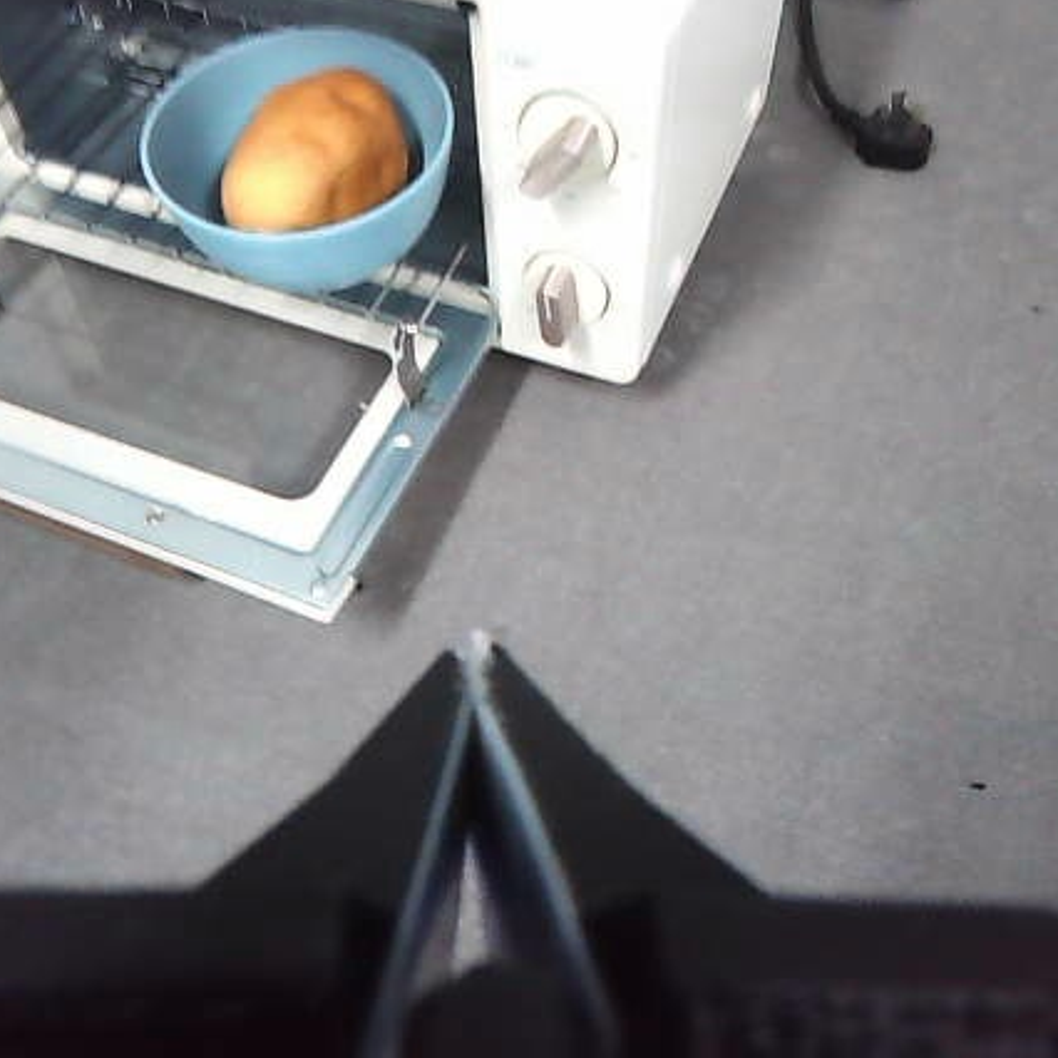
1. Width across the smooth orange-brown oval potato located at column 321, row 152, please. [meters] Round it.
0.07 meters
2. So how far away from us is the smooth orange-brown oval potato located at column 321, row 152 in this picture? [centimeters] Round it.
41 centimeters
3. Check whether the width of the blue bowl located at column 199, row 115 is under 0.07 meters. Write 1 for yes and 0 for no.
0
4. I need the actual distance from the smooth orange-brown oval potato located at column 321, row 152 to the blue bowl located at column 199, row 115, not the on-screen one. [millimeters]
74 millimeters
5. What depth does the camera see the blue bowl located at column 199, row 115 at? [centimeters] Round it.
45 centimeters
